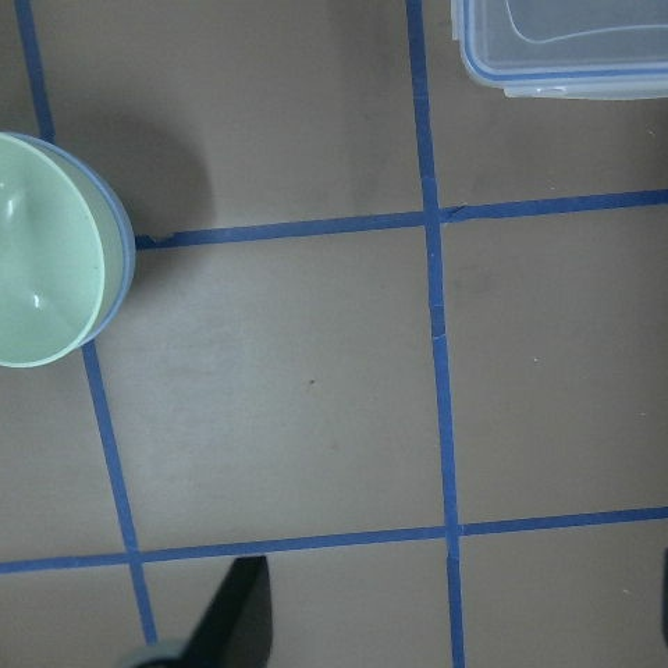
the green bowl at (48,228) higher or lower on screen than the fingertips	Higher.
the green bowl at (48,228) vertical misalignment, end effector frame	Up: 9.7 centimetres.
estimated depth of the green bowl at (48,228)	42.2 centimetres.
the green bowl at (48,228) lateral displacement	Left: 25.2 centimetres.
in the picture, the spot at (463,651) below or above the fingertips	Below.
